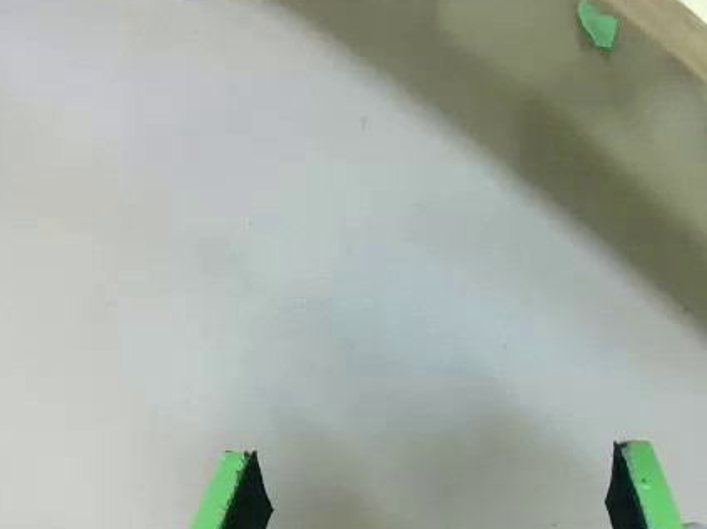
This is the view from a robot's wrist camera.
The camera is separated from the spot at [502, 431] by 24 cm.
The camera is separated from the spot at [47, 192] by 26 cm.
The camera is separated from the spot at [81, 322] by 25 cm.
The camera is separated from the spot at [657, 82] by 26 cm.
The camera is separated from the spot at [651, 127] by 26 cm.
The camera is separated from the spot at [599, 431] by 24 cm.
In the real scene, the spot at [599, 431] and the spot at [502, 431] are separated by 4 cm, point to point.
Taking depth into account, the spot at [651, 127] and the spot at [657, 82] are 3 cm apart.
